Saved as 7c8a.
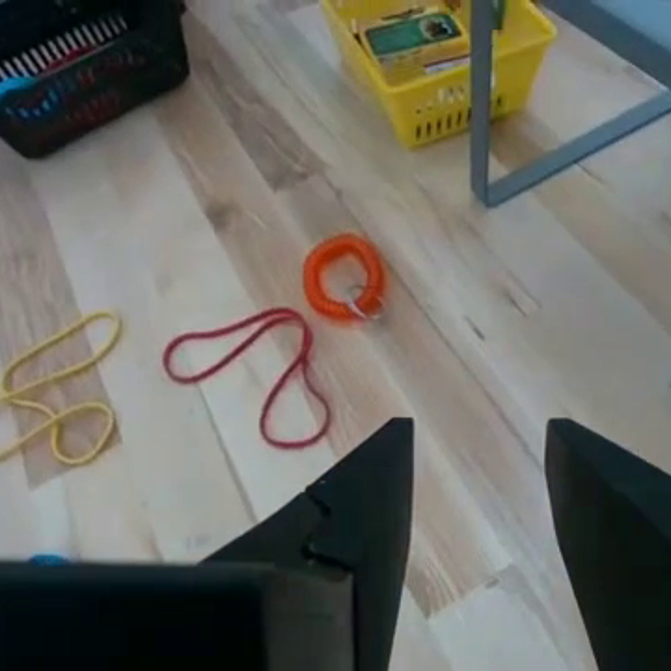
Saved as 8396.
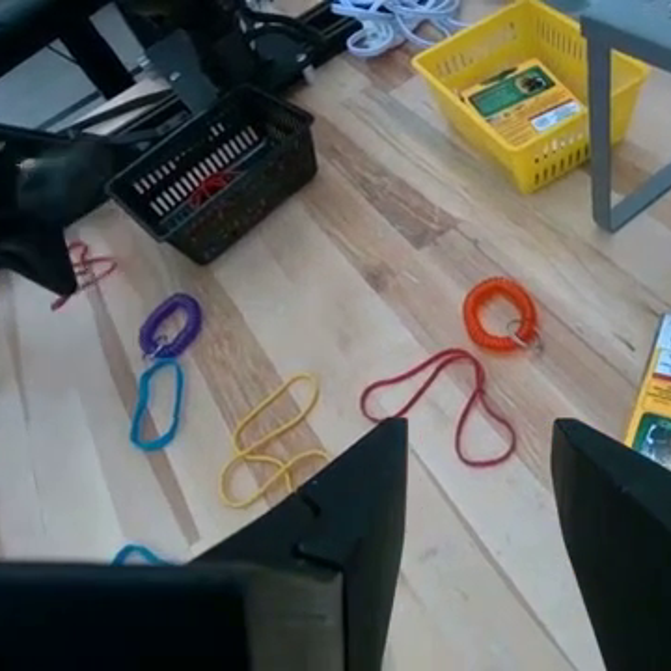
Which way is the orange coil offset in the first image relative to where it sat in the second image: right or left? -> Left
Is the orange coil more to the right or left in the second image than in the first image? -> Right
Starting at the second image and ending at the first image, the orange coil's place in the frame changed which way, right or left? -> Left
